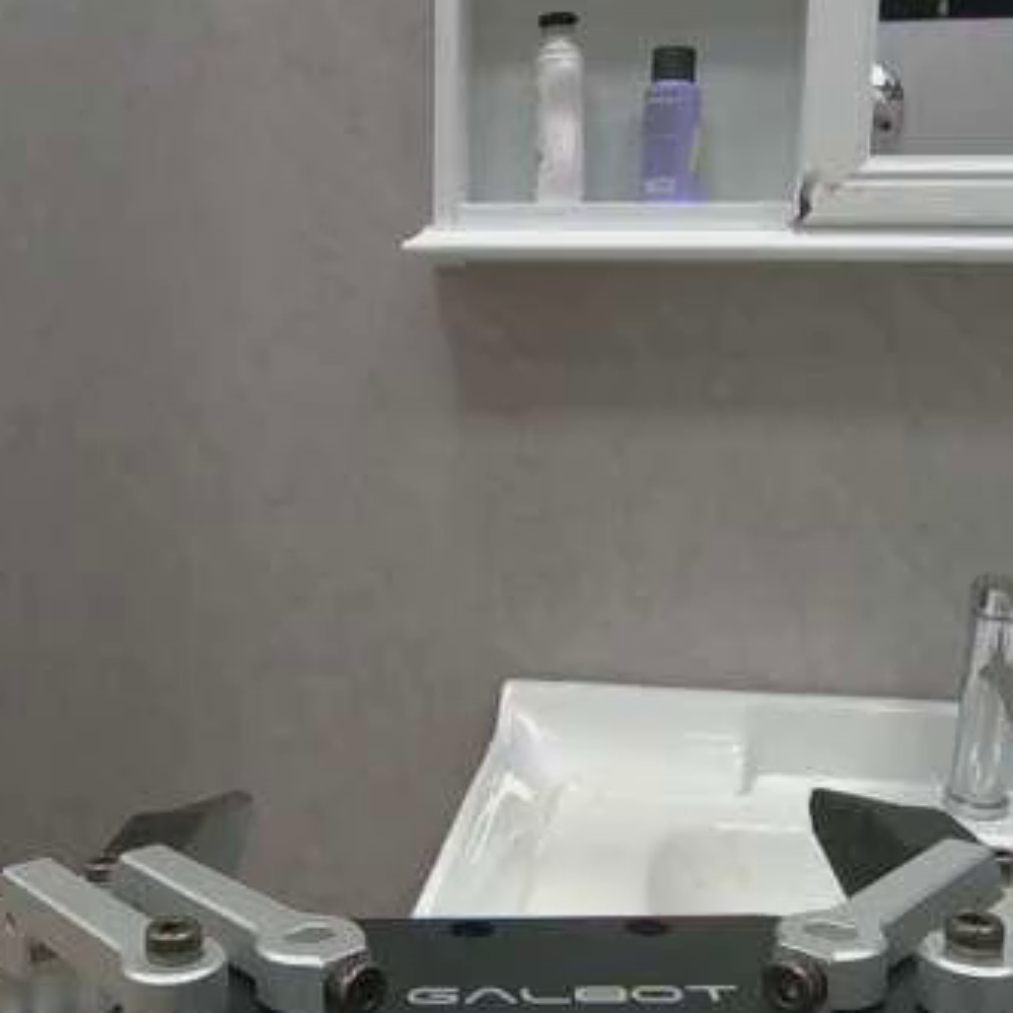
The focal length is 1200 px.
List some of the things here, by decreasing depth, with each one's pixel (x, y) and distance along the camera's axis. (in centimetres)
- white bottle: [561, 62]; 91.4 cm
- purple bottle: [670, 126]; 90.7 cm

